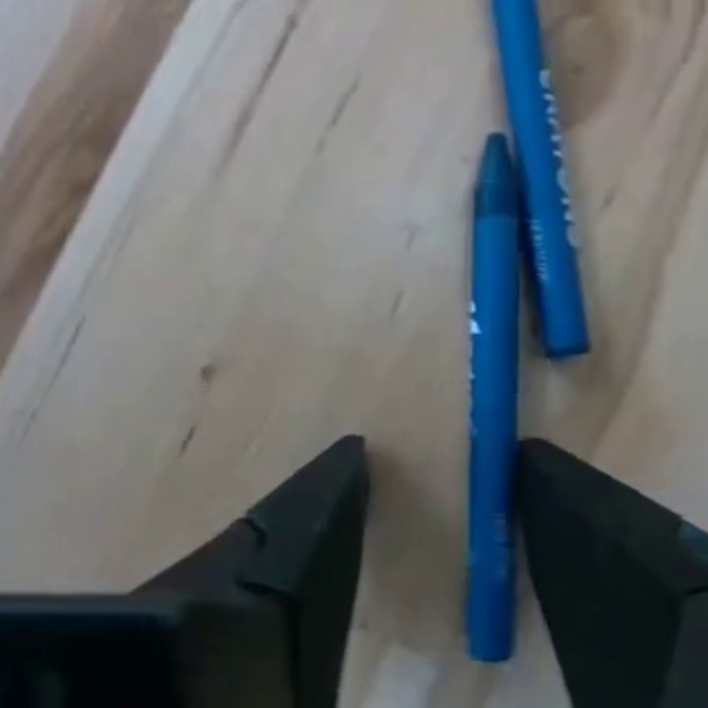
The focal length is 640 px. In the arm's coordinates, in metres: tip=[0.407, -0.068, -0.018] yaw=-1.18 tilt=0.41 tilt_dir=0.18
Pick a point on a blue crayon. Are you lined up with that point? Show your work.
Blue crayon: at (494, 242)
Going straight down, the gripper lands at: (450, 471)
Error right in the picture ≈ 0.005 m
Error up in the picture ≈ 0.037 m
Picture right, in the arm's axes = (cos(yaw), sin(yaw)) = (cos(-1.18), sin(-1.18)) = (0.381, -0.925)
Picture up, in the arm's axes = (-sin(yaw), cos(yaw)) = (0.925, 0.381)
Move = error right × picture right + error up × picture up = 0.005 × (0.381, -0.925) + 0.037 × (0.925, 0.381) = (0.036, 0.009) m
New position = tip + move = (0.407, -0.068) + (0.036, 0.009) = (0.443, -0.059) m
Length of the move = √(0.036² + 0.009²) = 0.037 m
Lined up (within 0.02 m)? 0.037 ≥ 0.02, so no
